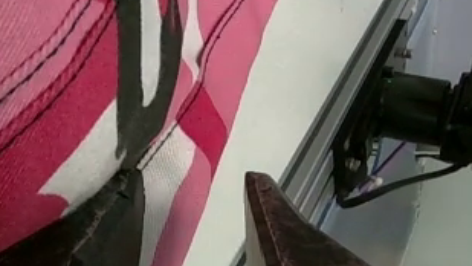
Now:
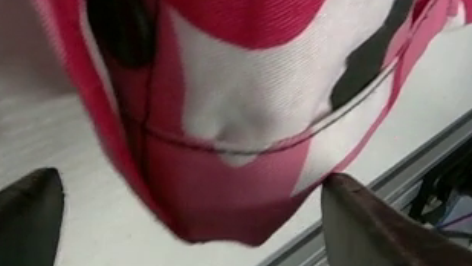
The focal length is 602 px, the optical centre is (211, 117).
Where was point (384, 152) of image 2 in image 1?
[269, 159]
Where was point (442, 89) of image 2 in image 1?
[303, 65]
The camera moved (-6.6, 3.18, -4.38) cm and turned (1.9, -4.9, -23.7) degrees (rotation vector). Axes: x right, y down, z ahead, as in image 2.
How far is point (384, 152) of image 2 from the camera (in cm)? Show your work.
In image 1: (269, 159)
Lens distortion: small
With the camera's turn undone = (269, 159) rotated by (-1.9, 4.9, 23.7) degrees = (294, 210)
Disparity in x = 294 - 384 = -90 px
Pixels from centre = 294 - 211 = 83 px
Depth = (focal length * move right - pixels from centre * move ahead) / disparity = (602 * (-6.6) - 83 * (-4.38)) / (-90) = (-3973.2 - (-363.54)) / (-90) = -3609.66 / (-90) = 40.1 cm
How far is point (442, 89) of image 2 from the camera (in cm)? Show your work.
In image 1: (303, 65)
Lens distortion: small
With the camera's turn undone = (303, 65) rotated by (-1.9, 4.9, 23.7) degrees = (364, 136)
Disparity in x = 364 - 442 = -78 px
Pixels from centre = 364 - 211 = 153 px
Depth = (focal length * move right - pixels from centre * move ahead) / disparity = (602 * (-6.6) - 153 * (-4.38)) / (-78) = (-3973.2 - (-670.14)) / (-78) = -3303.06 / (-78) = 42.3 cm
